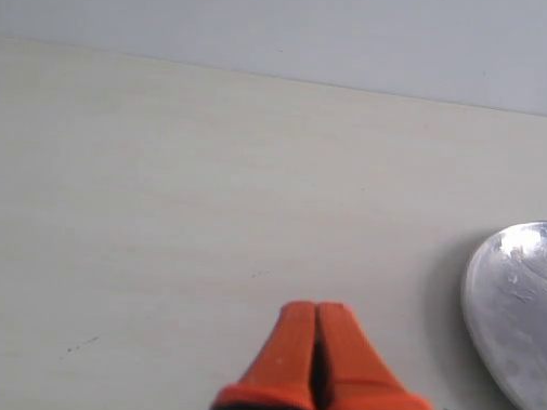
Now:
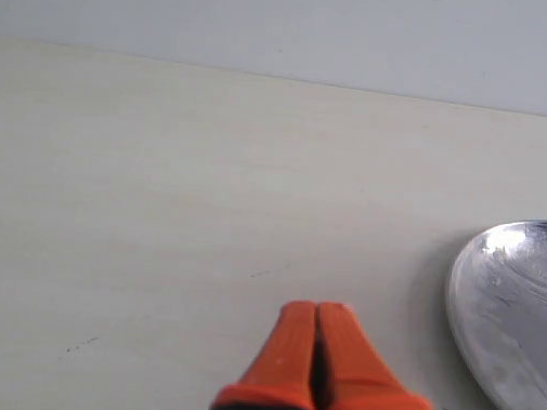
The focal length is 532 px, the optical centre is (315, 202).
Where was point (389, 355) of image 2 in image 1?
[404, 347]
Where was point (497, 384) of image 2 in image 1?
[510, 377]
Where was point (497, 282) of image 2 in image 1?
[514, 280]
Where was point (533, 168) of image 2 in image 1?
out of view
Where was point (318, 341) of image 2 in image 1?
on the gripper
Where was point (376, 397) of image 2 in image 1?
on the gripper
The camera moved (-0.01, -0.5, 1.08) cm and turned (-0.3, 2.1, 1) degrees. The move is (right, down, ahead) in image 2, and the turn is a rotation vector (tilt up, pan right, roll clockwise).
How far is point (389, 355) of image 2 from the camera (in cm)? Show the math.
In image 1: (404, 347)
Lens distortion: small
Without the rotation = (404, 347) rotated by (0.3, -2.1, -1) degrees = (386, 342)
Parallax in y = 342 - 355 = -13 px
Pixels from centre = 342 - 202 = 140 px
Depth = (focal length * move down - pixels from centre * move ahead) / parallax = (532 * (-0.5) - 140 * 1.08) / (-13) = (-266 - 151.2) / (-13) = -417.2 / (-13) = 32.1 cm
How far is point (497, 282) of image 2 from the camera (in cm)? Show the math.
In image 1: (514, 280)
Lens distortion: small
Without the rotation = (514, 280) rotated by (0.3, -2.1, -1) degrees = (493, 273)
Parallax in y = 273 - 282 = -9 px, too small to triangulate
Depth by eye ~ 38.4 cm
